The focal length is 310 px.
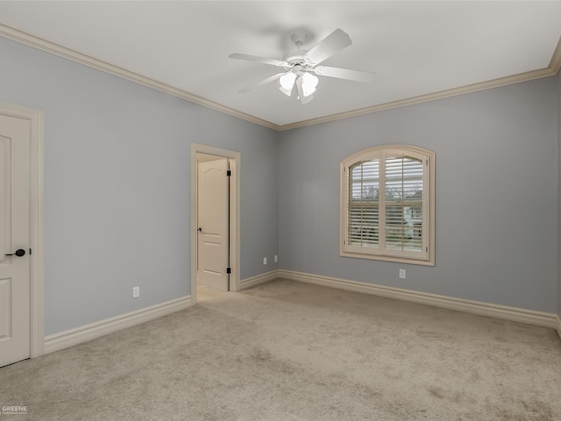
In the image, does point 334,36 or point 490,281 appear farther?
point 490,281

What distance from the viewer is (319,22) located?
2499 mm

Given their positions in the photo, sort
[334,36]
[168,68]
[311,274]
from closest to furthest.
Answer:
[334,36]
[168,68]
[311,274]

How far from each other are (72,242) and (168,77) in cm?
203

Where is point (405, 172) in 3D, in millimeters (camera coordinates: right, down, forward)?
(1738, -535, 4403)

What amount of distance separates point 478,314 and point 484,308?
0.33 feet

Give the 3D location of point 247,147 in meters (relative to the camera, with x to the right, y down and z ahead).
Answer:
(-0.53, -1.02, 5.02)

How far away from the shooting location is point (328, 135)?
16.8 feet

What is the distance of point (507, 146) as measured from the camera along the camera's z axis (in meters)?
3.69

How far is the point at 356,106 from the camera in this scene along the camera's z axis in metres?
4.61

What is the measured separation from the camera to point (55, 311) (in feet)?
9.16

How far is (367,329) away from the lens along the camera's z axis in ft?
11.1

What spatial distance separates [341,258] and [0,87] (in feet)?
14.7

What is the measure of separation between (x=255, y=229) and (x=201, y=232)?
93cm

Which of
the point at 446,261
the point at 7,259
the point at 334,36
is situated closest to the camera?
the point at 334,36

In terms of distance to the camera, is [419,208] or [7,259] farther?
[419,208]

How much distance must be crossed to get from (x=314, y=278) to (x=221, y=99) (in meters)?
3.18

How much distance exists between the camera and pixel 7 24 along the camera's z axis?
2449mm

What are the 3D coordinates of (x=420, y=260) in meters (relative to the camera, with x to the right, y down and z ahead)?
(1.89, 0.68, 4.28)

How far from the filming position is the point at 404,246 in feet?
14.5

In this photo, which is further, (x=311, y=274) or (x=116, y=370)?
(x=311, y=274)

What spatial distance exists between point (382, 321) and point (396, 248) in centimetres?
123

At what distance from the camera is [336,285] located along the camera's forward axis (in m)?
5.04
